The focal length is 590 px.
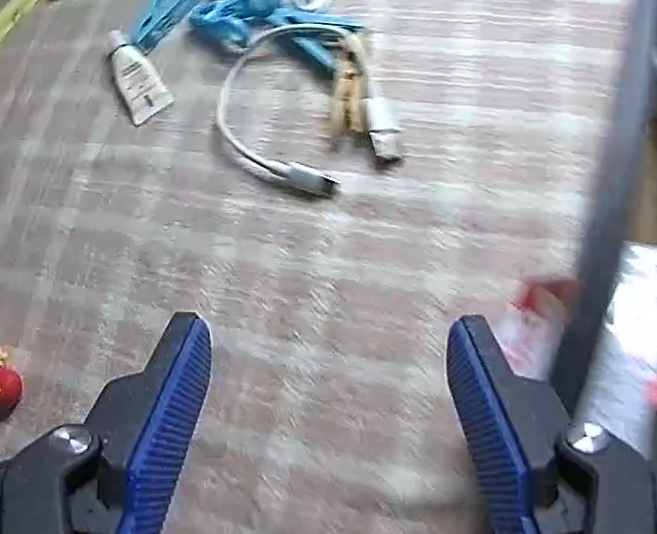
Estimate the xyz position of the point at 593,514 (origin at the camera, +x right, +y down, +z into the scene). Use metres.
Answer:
(0.035, 0.035, 0.068)

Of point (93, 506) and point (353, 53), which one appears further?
point (353, 53)

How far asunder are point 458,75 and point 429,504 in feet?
0.630

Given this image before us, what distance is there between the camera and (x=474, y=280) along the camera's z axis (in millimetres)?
233

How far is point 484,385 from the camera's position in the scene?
9.9 cm

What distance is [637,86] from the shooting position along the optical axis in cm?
18.7

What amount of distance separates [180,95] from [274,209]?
0.306 feet

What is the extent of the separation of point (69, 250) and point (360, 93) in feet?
0.557

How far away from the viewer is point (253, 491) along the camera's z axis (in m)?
0.226

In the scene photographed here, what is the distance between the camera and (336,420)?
228 mm

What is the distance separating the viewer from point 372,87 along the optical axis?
26.8 centimetres

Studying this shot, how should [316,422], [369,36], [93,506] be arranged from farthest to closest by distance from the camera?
[369,36], [316,422], [93,506]

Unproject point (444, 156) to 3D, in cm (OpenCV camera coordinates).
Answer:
(5.2, -4.8, 25.3)

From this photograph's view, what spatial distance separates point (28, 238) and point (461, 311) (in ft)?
0.755

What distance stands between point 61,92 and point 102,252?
12.3 cm

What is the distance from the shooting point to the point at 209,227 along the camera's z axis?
0.269 m

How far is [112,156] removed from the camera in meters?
0.298

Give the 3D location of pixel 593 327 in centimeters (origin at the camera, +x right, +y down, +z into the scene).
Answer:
(8.1, 2.1, 16.8)

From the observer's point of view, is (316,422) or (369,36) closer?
(316,422)

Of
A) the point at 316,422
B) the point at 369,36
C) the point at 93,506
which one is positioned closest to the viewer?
the point at 93,506

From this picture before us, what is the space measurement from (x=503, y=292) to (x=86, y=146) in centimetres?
23.4

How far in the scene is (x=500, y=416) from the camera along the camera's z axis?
0.299ft

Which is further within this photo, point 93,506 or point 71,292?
point 71,292
